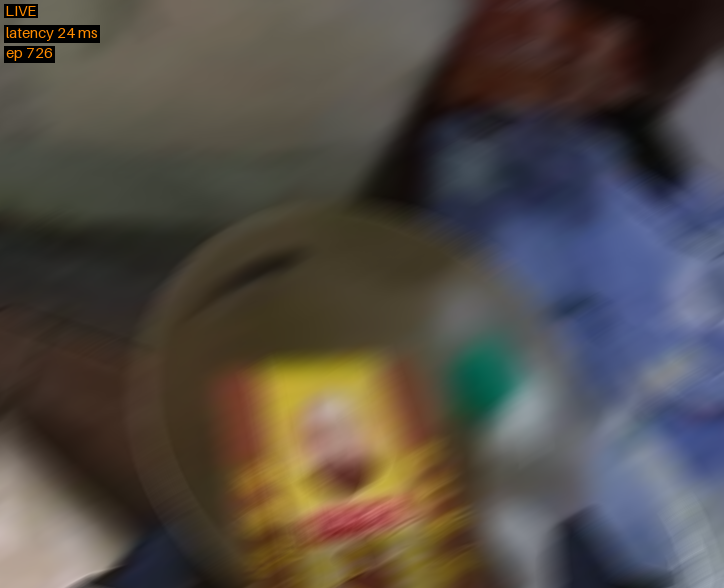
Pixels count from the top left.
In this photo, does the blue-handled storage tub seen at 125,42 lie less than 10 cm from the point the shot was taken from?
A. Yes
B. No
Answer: B
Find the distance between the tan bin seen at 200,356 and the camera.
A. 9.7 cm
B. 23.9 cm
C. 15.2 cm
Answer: B
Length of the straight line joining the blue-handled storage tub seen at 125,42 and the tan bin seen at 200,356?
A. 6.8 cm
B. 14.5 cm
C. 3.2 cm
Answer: B
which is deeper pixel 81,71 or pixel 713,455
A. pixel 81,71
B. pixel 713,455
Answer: B
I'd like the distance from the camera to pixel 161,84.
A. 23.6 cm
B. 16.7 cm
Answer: A
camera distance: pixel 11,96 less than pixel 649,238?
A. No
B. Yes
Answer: B
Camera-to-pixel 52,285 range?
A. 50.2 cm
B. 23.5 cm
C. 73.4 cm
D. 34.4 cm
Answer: D
